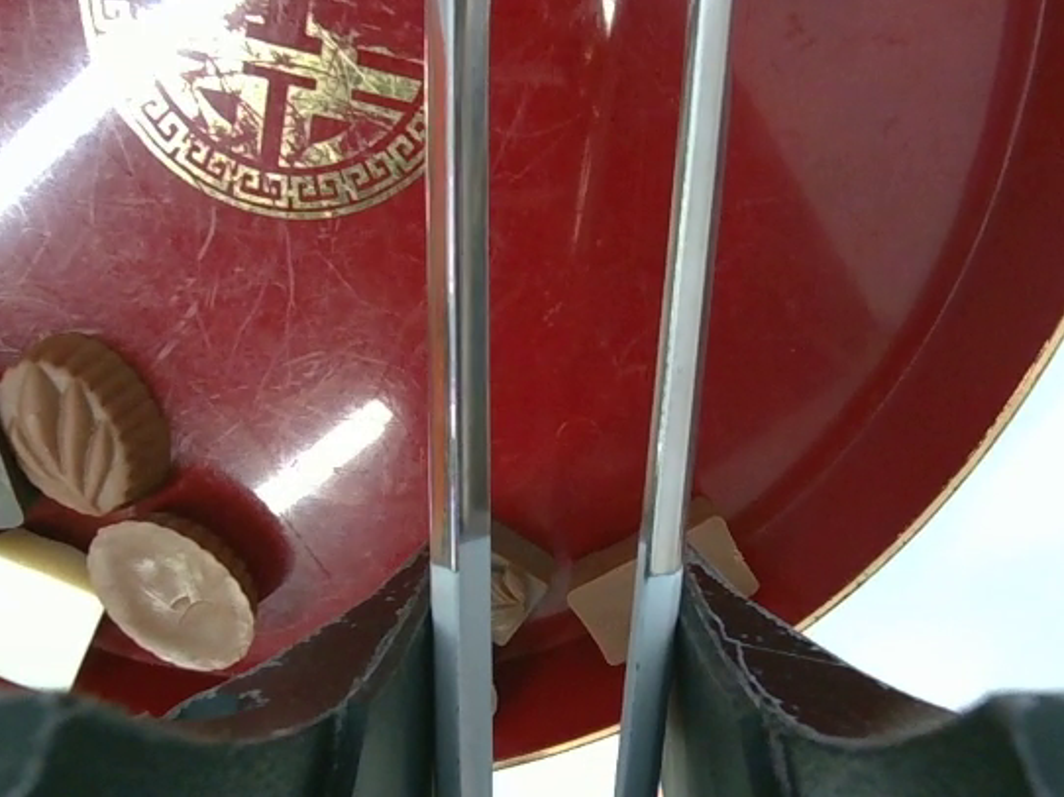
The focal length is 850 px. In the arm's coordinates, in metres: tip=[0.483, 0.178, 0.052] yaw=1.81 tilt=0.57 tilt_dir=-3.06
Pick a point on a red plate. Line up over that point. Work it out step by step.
Red plate: at (4, 124)
Going straight down, the gripper lands at: (540, 473)
Error right in the image ≈ -0.096 m
Error up in the image ≈ 0.070 m
Image right, in the arm's axes = (cos(yaw), sin(yaw)) = (cos(1.81), sin(1.81)) = (-0.237, 0.972)
Image up, in the arm's axes = (-sin(yaw), cos(yaw)) = (-0.972, -0.237)
Move = error right * image right + error up * image up = -0.096 * (-0.237, 0.972) + 0.070 * (-0.972, -0.237) = (-0.045, -0.110) m
Target = tip + move = (0.483, 0.178) + (-0.045, -0.110) = (0.438, 0.068) m
Distance to move = sqrt((-0.045)^2 + (-0.110)^2) = 0.119 m
Lined up already (within 0.02 m)? 0.119 >= 0.02, so no
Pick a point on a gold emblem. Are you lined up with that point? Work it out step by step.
Gold emblem: at (277, 108)
Going straight down, the gripper lands at: (540, 473)
Error right in the image ≈ -0.048 m
Error up in the image ≈ 0.072 m
Image right, in the arm's axes = (cos(yaw), sin(yaw)) = (cos(1.81), sin(1.81)) = (-0.237, 0.972)
Image up, in the arm's axes = (-sin(yaw), cos(yaw)) = (-0.972, -0.237)
Move = error right * image right + error up * image up = -0.048 * (-0.237, 0.972) + 0.072 * (-0.972, -0.237) = (-0.059, -0.064) m
Target = tip + move = (0.483, 0.178) + (-0.059, -0.064) = (0.424, 0.114) m
Distance to move = sqrt((-0.059)^2 + (-0.064)^2) = 0.087 m
Lined up (within 0.02 m)? 0.087 >= 0.02, so no
